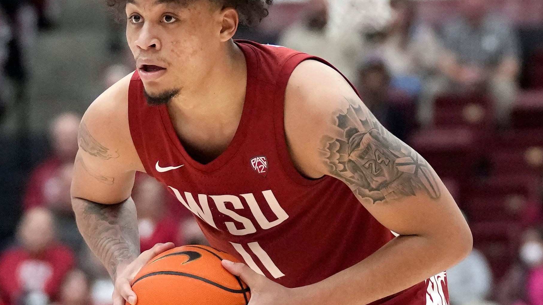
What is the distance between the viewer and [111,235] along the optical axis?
731 cm

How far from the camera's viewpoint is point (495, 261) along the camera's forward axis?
55.8ft

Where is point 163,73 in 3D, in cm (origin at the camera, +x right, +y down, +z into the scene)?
(-31, -23, 618)

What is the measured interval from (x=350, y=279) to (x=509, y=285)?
9.44 m

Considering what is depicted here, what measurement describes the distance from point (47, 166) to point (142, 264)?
11.3 m

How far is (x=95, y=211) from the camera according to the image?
295 inches

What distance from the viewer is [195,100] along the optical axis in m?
6.47

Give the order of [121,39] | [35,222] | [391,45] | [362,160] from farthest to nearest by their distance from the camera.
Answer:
[121,39] → [391,45] → [35,222] → [362,160]

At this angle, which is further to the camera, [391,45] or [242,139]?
[391,45]

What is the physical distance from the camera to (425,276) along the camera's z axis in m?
6.18

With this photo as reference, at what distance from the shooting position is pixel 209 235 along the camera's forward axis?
729cm

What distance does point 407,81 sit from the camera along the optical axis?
61.3ft

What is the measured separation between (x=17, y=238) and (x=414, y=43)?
13.9ft

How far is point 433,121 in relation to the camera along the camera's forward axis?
62.3 ft

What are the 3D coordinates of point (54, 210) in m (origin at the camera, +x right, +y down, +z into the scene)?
(-1.74, 0.46, 17.02)

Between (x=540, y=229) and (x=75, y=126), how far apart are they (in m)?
3.87

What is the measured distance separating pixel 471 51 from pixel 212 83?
12894 millimetres

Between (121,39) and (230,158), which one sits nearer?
(230,158)

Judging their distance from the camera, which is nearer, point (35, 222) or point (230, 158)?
point (230, 158)

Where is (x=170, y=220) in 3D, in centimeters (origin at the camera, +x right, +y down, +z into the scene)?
(-74, 50, 1559)

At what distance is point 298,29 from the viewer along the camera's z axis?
1818 centimetres

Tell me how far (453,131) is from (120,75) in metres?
3.24

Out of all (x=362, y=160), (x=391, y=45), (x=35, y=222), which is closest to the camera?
(x=362, y=160)
